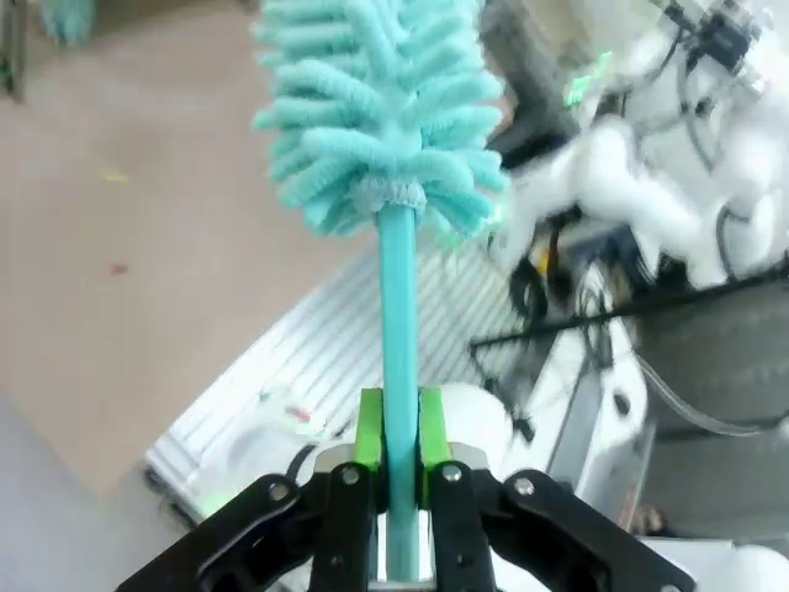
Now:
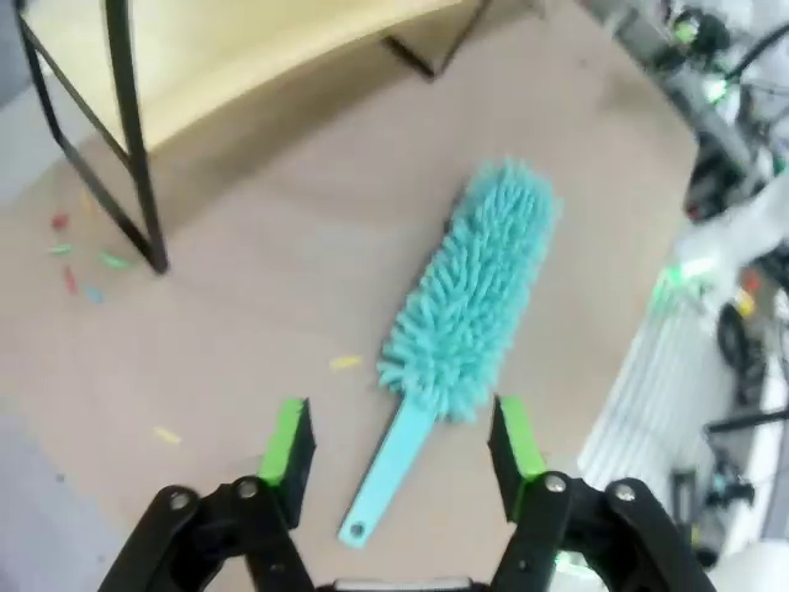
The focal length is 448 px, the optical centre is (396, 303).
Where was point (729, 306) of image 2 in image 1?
[526, 262]
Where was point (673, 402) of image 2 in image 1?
[448, 327]
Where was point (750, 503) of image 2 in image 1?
[525, 438]
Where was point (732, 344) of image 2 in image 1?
[528, 299]
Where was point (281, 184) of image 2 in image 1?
[115, 57]
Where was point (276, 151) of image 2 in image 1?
[119, 36]
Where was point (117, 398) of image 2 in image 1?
out of view
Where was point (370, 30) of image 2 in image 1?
out of view
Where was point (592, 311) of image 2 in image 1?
hidden
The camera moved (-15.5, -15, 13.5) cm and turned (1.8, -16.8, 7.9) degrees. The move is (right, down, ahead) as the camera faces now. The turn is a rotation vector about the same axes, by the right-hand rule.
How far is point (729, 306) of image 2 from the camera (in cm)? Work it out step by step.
In image 1: (526, 262)
Lens distortion: too large to triangulate
Depth ≈ 89.8 cm
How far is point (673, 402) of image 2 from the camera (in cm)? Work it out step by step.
In image 1: (448, 327)
Lens distortion: too large to triangulate
Depth ≈ 75.7 cm
